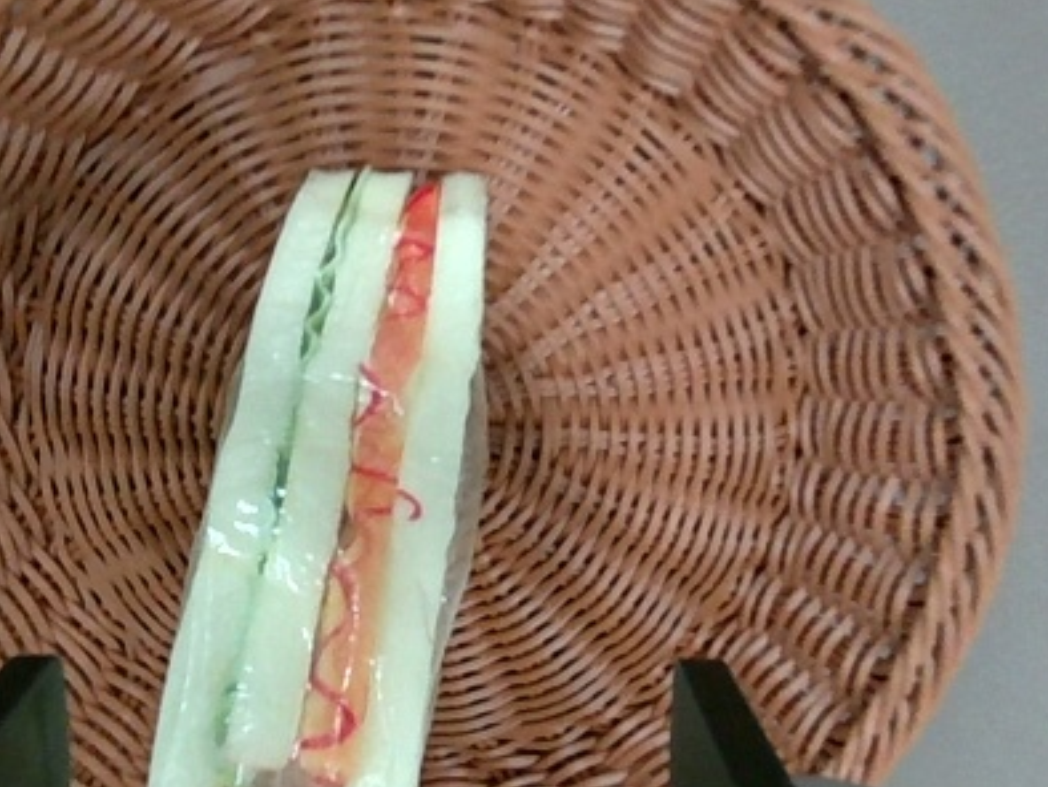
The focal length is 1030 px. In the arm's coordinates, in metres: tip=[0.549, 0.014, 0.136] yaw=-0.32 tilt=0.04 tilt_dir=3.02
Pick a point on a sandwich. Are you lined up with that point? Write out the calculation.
Sandwich: pixel (341, 517)
Where the gripper would land: (396, 587)
Gap right in the image ≈ -0.011 m
Gap up in the image ≈ 0.011 m
Image right, in the arm's axes = (cos(yaw), sin(yaw)) = (cos(-0.32), sin(-0.32)) = (0.949, -0.315)
Image up, in the arm's axes = (-sin(yaw), cos(yaw)) = (0.315, 0.949)
Move = gap right · image right + gap up · image up = -0.011 · (0.949, -0.315) + 0.011 · (0.315, 0.949) = (-0.007, 0.014) m
New position = tip + move = (0.549, 0.014) + (-0.007, 0.014) = (0.542, 0.028) m
Length of the move = √((-0.007)² + 0.014²) = 0.016 m
Lined up (within 0.02 m)? 0.016 < 0.02, so yes
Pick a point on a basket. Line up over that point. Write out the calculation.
Basket: pixel (740, 224)
Where the gripper would land: (396, 587)
Gap right in the image ≈ 0.084 m
Gap up in the image ≈ 0.064 m
Image right, in the arm's axes = (cos(yaw), sin(yaw)) = (cos(-0.32), sin(-0.32)) = (0.949, -0.315)
Image up, in the arm's axes = (-sin(yaw), cos(yaw)) = (0.315, 0.949)
Move = gap right · image right + gap up · image up = 0.084 · (0.949, -0.315) + 0.064 · (0.315, 0.949) = (0.100, 0.034) m
New position = tip + move = (0.549, 0.014) + (0.100, 0.034) = (0.649, 0.048) m
Length of the move = √(0.100² + 0.034²) = 0.106 m
Lined up before the move (within 0.02 m)? 0.106 ≥ 0.02, so no
